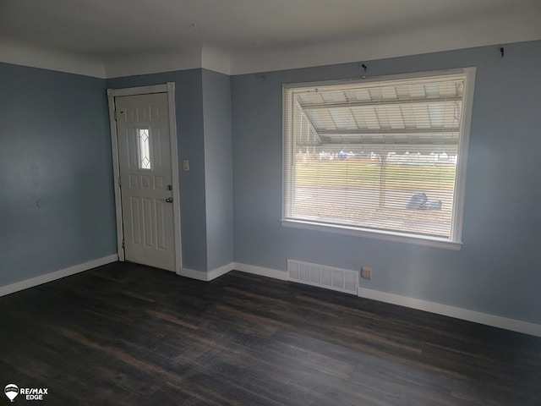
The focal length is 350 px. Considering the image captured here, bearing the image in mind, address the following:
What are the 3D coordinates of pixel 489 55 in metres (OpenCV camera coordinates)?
(1.73, -1.17, 2.78)

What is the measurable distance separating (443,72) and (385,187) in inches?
43.1

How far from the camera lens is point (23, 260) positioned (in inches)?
148

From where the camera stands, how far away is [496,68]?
109 inches

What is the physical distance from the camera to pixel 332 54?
11.2ft

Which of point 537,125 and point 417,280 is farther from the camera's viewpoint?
point 417,280

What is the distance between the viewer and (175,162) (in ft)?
13.1

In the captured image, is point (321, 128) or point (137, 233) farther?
point (137, 233)

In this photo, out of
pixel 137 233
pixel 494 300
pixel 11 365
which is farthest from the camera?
pixel 137 233

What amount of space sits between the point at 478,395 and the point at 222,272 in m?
2.77

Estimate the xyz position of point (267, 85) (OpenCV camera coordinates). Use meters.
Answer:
(-0.03, -1.28, 3.83)

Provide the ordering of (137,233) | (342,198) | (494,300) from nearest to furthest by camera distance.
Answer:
(494,300) < (342,198) < (137,233)

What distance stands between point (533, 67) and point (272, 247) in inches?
113

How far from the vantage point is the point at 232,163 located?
165 inches

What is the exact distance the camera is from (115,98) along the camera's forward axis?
4.32 metres

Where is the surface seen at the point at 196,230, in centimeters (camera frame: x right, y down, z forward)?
(-84, 31, 401)

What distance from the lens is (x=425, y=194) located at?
321 centimetres

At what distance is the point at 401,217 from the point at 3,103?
4057 millimetres

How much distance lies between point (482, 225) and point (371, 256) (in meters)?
1.00

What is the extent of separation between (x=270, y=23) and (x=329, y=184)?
5.37 feet

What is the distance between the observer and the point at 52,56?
378 centimetres

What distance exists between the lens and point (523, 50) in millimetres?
2664
